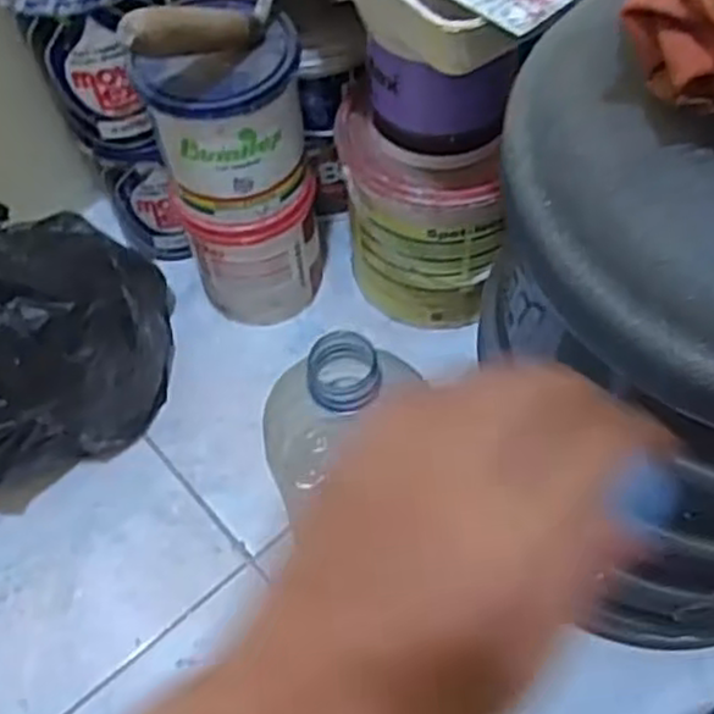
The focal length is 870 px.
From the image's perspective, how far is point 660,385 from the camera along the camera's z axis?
32.3cm

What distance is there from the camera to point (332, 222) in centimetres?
79.7

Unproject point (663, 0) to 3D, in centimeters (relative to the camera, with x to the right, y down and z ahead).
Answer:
(10.1, -11.7, 28.4)

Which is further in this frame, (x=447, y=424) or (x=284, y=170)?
(x=284, y=170)

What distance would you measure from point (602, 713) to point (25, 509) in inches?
17.38

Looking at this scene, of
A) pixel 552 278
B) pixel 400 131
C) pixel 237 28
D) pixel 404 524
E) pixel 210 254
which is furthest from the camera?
pixel 210 254

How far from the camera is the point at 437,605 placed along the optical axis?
0.222 m

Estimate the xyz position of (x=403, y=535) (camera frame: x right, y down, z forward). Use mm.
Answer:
(12, 47, 228)

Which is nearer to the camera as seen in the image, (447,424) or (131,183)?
(447,424)

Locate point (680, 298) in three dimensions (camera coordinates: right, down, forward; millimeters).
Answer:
(114, -21, 304)

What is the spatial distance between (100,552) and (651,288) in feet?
1.564

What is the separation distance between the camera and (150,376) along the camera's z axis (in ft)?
2.212

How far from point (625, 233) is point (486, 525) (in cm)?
14.1

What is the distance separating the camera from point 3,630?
0.618 metres

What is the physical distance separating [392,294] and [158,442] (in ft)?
0.734

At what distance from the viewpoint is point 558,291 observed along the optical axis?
1.123ft

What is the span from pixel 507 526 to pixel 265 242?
0.464 meters

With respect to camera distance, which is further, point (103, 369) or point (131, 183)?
point (131, 183)

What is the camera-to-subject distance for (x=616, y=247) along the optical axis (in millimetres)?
316

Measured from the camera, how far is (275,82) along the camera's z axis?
55.3 cm

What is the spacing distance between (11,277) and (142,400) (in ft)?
0.457

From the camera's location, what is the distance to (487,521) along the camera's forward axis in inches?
8.82

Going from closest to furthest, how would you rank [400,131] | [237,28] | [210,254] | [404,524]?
1. [404,524]
2. [237,28]
3. [400,131]
4. [210,254]
